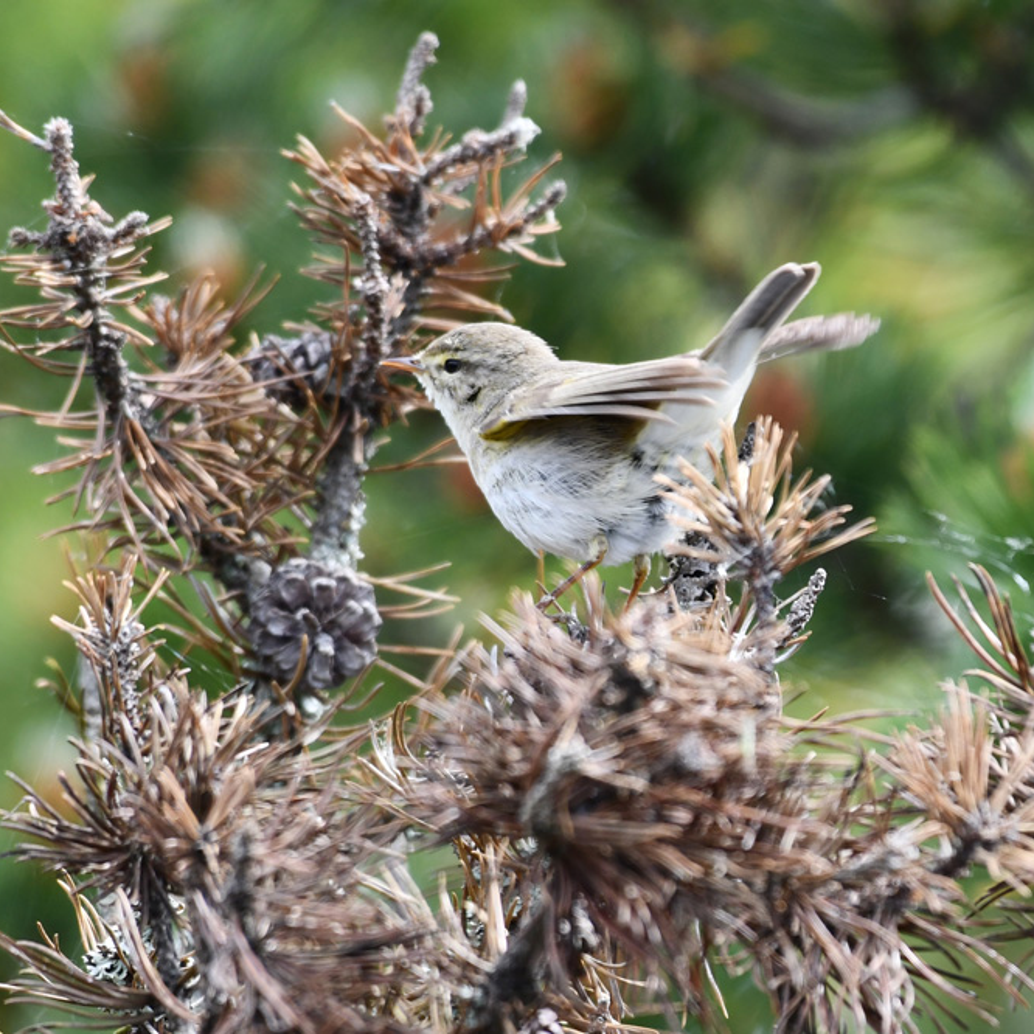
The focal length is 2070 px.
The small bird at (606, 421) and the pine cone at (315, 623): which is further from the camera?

the small bird

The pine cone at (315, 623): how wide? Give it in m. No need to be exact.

~0.03 meters

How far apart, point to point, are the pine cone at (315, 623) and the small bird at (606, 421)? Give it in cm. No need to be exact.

~14 centimeters

